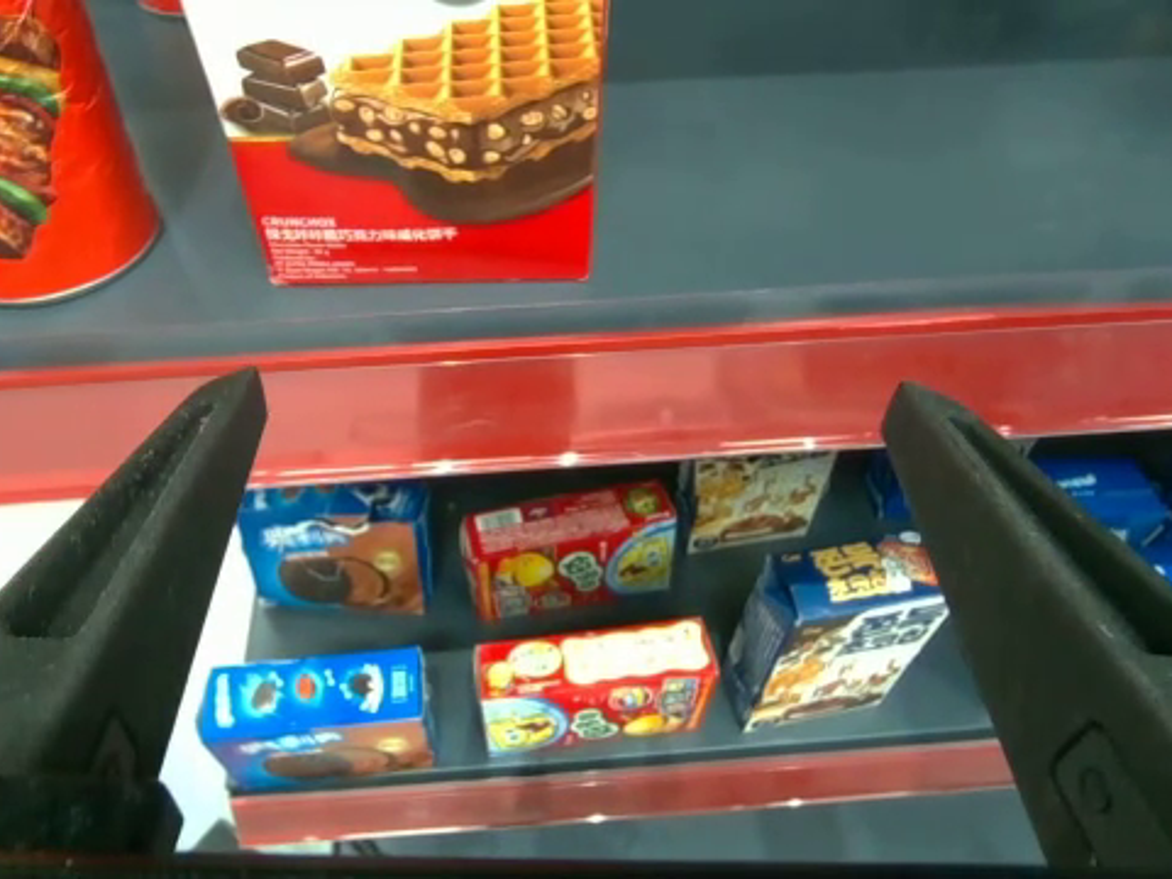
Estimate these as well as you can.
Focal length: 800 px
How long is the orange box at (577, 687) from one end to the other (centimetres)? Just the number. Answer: 13.8
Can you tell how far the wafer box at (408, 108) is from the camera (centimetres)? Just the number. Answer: 18.7
